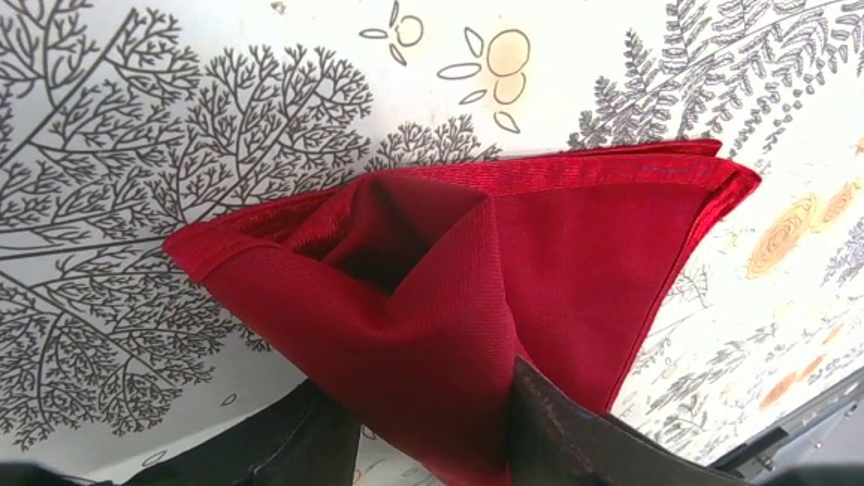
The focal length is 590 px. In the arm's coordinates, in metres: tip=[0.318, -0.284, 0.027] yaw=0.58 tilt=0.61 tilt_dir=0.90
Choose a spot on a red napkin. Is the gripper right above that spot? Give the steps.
Red napkin: pixel (404, 284)
Going straight down, the gripper lands at: (428, 364)
Offset right in the image ~ -0.012 m
Offset up in the image ~ 0.039 m
Image right, in the arm's axes = (cos(yaw), sin(yaw)) = (cos(0.58), sin(0.58)) = (0.836, 0.548)
Image up, in the arm's axes = (-sin(yaw), cos(yaw)) = (-0.548, 0.836)
Move = offset right * image right + offset up * image up = -0.012 * (0.836, 0.548) + 0.039 * (-0.548, 0.836) = (-0.031, 0.026) m
Goal = tip + move = (0.318, -0.284) + (-0.031, 0.026) = (0.287, -0.258) m
Distance to move = sqrt((-0.031)**2 + 0.026**2) = 0.040 m
Lined up (within 0.02 m)? 0.040 >= 0.02, so no
